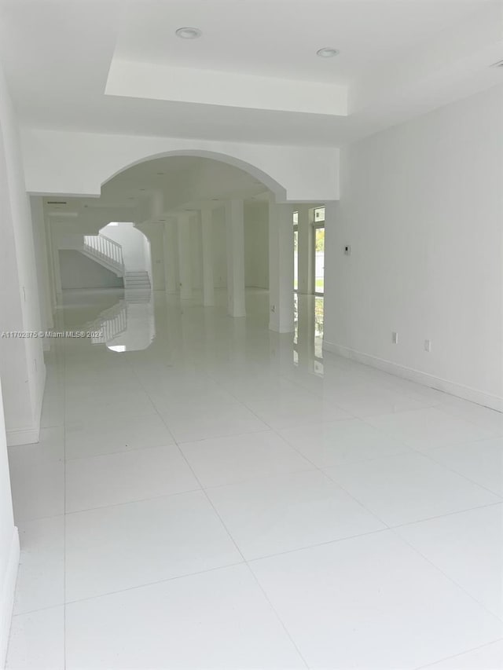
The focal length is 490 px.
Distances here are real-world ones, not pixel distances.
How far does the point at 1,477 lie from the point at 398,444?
2.65 meters

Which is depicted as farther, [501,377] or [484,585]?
[501,377]

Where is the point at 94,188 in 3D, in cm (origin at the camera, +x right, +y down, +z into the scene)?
(-175, -164, 546)

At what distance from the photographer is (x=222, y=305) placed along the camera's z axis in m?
13.5

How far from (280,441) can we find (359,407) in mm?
1113

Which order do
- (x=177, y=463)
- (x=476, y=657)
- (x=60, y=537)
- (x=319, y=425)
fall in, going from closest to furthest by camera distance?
(x=476, y=657)
(x=60, y=537)
(x=177, y=463)
(x=319, y=425)

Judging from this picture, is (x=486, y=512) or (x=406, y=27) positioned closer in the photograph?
(x=486, y=512)

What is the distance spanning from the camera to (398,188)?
537 centimetres

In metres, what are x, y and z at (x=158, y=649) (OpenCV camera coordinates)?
(-0.34, 1.14, 1.78)

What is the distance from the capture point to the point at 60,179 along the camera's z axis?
17.4ft

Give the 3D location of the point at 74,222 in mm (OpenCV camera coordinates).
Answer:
(-6287, -3987, 17391)

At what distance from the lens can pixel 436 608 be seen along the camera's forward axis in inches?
77.1

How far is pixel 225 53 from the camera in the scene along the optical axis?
13.3 ft

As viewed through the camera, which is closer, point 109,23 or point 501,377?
point 109,23

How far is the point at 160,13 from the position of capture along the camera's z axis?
11.0ft

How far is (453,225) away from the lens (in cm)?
463

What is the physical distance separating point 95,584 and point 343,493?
1450 mm

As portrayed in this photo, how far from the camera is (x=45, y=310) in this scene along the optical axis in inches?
370

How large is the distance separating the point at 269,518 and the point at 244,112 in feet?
12.3

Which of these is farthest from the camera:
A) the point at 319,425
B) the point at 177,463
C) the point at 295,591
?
the point at 319,425

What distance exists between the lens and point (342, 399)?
4.77 metres

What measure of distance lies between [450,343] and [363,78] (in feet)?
8.74

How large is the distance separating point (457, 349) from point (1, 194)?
4.06m
